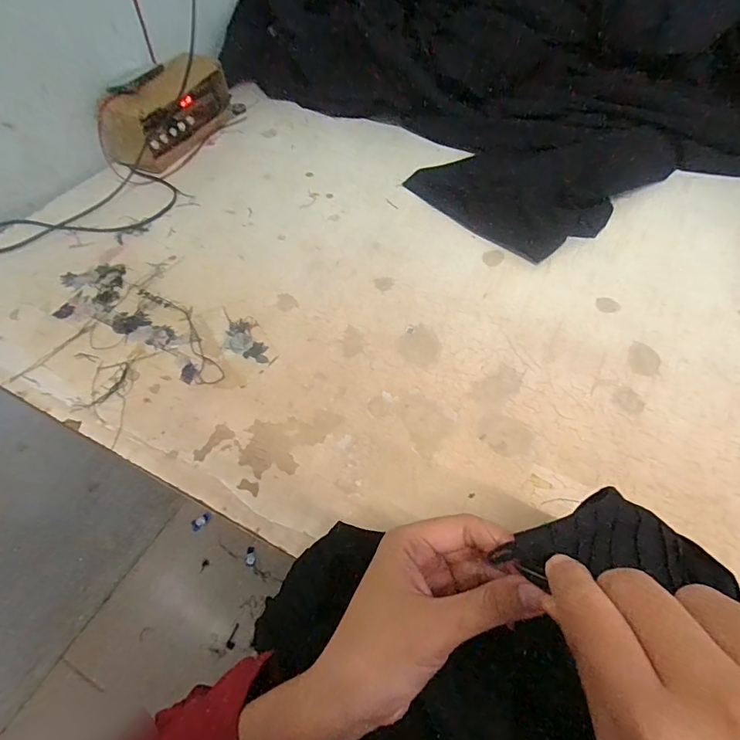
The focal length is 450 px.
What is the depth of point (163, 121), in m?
0.591
